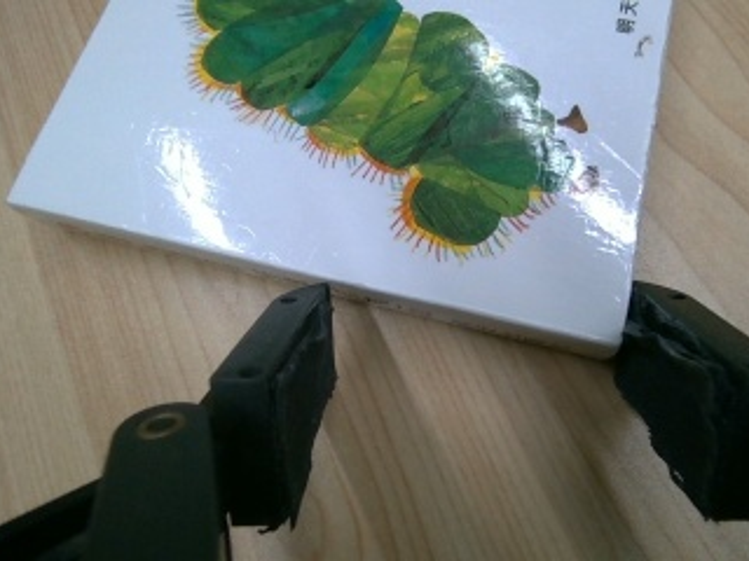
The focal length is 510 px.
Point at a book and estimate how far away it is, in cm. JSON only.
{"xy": [382, 146], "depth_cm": 9.3}
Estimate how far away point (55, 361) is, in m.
0.112
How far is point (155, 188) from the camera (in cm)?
9.3
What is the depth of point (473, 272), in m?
0.085
